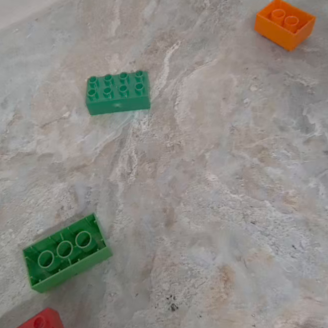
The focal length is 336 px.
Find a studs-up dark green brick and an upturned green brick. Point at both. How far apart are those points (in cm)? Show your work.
Studs-up dark green brick: at (117, 93), depth ≈ 32.8 cm
Upturned green brick: at (67, 251), depth ≈ 26.6 cm
Difference in the image plane ≈ 13.3 cm
Depth difference = 32.8 − 26.6 = 6.2 cm
Total distance = √(difference in the image plane² + depth difference²) = √(13.3² + 6.2²) = 14.7 cm
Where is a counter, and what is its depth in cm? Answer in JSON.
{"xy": [221, 210], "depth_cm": 27.3}
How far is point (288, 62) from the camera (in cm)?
33.4
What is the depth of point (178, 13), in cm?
39.7
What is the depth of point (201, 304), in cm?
24.2
